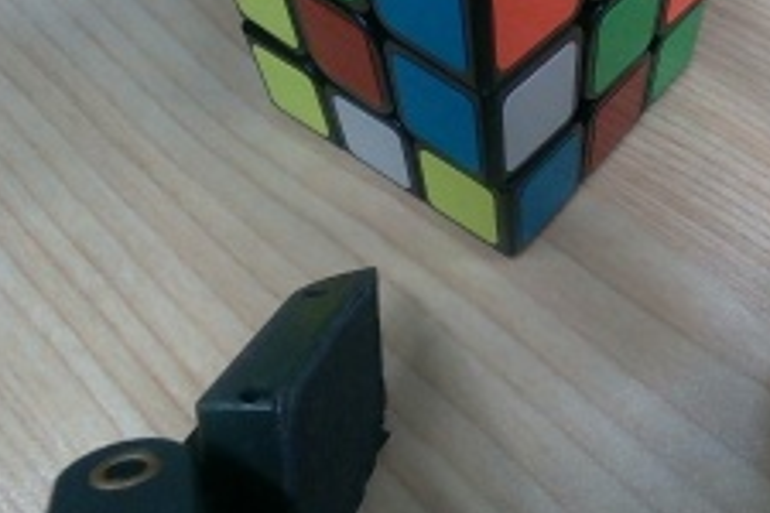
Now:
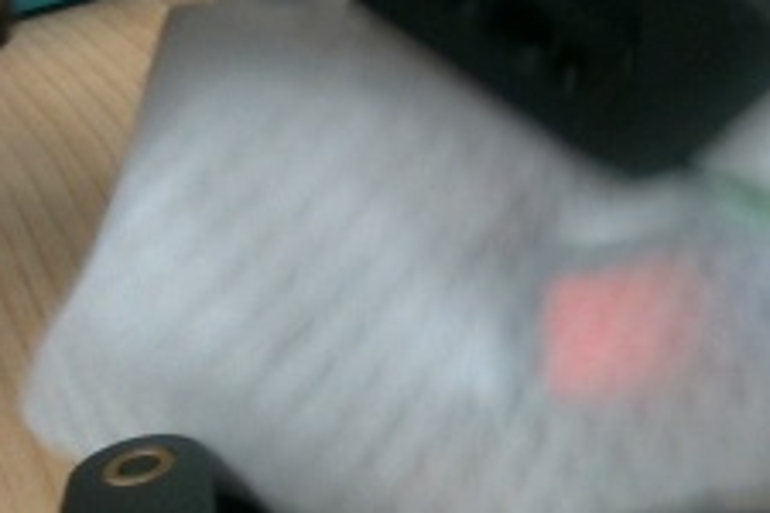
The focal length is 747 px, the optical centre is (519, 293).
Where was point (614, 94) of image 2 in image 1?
out of view
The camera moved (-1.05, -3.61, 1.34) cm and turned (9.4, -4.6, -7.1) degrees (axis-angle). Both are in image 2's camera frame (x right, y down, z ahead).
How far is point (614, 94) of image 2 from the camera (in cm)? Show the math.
Same point in image 1: out of view, so can't triangulate
Estimated depth ≈ 6.5 cm
